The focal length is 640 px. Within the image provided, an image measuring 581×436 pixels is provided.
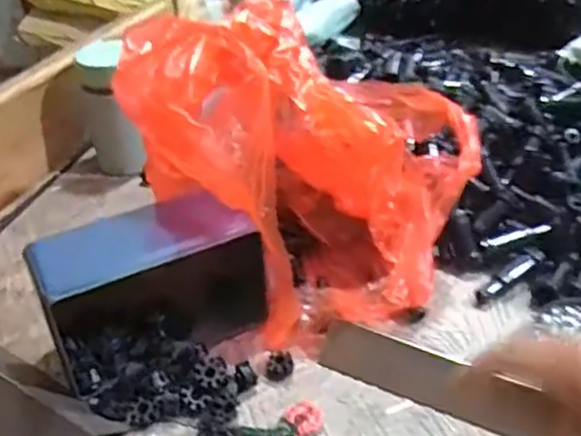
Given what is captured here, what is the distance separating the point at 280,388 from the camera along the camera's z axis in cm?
43.7

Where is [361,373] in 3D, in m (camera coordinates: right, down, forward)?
(0.049, 0.108, 0.442)

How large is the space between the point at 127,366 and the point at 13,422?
0.261 feet

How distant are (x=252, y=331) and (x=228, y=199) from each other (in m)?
0.11

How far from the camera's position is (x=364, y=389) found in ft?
1.44

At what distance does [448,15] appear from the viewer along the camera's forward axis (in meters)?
0.87

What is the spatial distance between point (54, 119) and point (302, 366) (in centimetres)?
38.1

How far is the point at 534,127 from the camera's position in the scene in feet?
2.03

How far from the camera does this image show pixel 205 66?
46.3 centimetres

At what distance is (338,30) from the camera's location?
2.907ft

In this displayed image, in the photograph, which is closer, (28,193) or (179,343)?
(179,343)

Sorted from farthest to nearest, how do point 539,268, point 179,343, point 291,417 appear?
point 539,268, point 179,343, point 291,417

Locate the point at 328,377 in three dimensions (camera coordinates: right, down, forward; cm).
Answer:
(2.7, 11.2, 44.6)

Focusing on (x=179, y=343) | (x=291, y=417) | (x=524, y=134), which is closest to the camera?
(x=291, y=417)

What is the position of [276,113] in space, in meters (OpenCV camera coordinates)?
(-0.010, -0.078, 0.480)

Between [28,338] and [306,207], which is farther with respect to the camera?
[306,207]

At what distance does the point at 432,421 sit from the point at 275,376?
0.11 meters

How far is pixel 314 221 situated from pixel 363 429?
191 millimetres

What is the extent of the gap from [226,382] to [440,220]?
0.19 m

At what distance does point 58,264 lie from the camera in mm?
386

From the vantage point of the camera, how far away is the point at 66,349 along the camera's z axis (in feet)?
1.38

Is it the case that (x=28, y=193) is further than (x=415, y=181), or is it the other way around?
(x=28, y=193)

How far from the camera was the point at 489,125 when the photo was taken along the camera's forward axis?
0.60m
